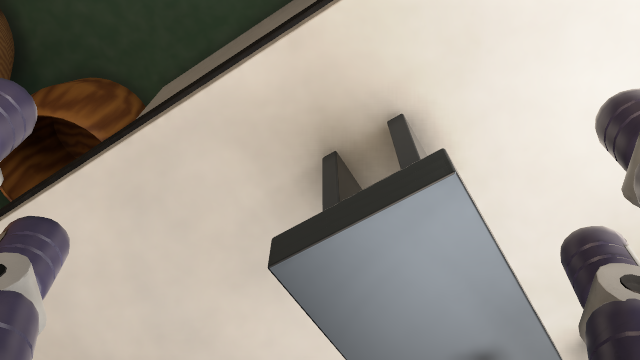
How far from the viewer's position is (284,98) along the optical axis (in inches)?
18.92

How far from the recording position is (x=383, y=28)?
44.9 cm

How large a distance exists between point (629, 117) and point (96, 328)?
2.062 feet

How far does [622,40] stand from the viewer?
45.3 cm

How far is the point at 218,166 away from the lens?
20.31 inches

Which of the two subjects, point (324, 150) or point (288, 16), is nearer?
point (324, 150)

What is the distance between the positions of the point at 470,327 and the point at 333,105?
0.240 metres

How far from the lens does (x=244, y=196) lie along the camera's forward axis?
533 millimetres

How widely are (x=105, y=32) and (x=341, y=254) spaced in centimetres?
129.1

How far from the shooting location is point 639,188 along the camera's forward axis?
0.143 metres

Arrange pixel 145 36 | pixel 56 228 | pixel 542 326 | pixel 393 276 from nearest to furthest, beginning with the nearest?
pixel 56 228 → pixel 393 276 → pixel 542 326 → pixel 145 36

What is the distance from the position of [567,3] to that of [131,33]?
47.40 inches

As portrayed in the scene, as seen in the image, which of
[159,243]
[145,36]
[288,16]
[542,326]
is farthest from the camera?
[145,36]

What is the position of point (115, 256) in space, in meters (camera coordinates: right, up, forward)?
(-0.231, -0.087, 0.572)

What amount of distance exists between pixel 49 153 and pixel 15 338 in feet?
4.888

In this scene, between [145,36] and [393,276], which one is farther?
[145,36]

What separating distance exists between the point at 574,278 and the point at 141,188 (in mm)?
438

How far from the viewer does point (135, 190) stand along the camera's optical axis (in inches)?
20.86

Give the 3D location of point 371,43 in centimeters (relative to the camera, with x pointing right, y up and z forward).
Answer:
(4.6, 12.3, 45.5)

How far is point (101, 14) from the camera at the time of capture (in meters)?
1.344

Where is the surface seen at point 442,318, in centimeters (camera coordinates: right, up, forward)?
(8.2, -9.2, 33.6)

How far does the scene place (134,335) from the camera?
631mm

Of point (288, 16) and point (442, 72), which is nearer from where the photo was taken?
point (442, 72)
